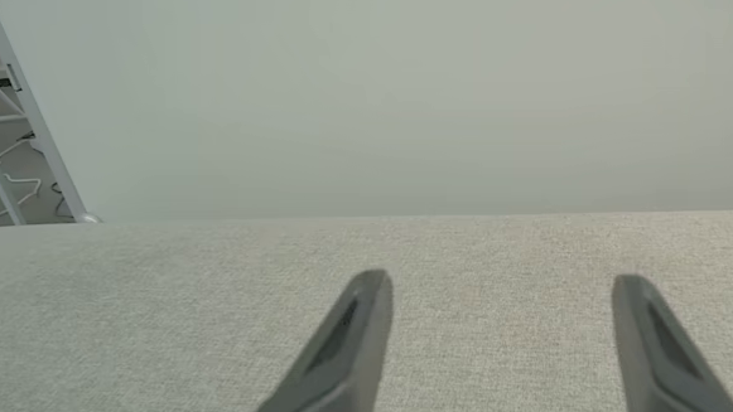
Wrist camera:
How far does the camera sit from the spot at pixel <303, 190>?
79.7 cm
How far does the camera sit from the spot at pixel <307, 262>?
44.7 cm
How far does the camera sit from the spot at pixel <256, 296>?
41.2 cm
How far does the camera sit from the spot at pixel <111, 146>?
87.9 cm
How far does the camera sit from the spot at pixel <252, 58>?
73.3 cm
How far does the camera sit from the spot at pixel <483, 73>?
63.7 cm
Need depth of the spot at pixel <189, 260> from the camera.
48.5 cm
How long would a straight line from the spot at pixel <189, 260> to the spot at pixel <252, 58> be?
32.2 cm
